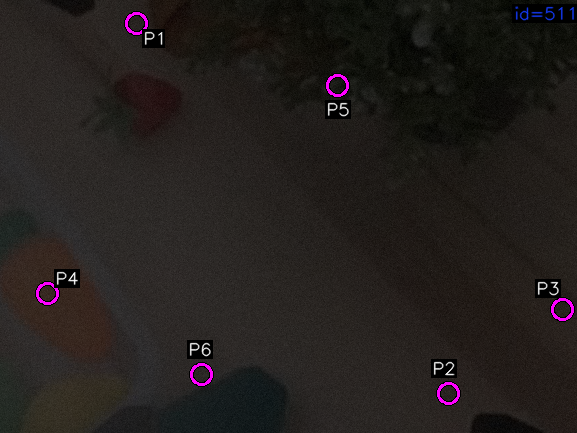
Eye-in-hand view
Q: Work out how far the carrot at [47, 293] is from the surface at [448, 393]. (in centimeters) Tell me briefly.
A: approx 18.3 cm
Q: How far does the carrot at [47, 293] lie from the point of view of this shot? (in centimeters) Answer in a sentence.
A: It's about 39.6 cm away.
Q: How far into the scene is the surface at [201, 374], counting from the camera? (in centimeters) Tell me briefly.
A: Close to 40.1 cm.
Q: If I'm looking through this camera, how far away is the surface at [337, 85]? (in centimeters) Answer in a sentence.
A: That's 30.4 cm.
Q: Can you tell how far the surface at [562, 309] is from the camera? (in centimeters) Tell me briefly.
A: Somewhere near 37.8 cm.
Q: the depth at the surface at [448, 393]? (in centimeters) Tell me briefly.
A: About 37.2 cm.
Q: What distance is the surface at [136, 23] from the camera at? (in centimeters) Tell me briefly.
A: Around 51.0 cm.
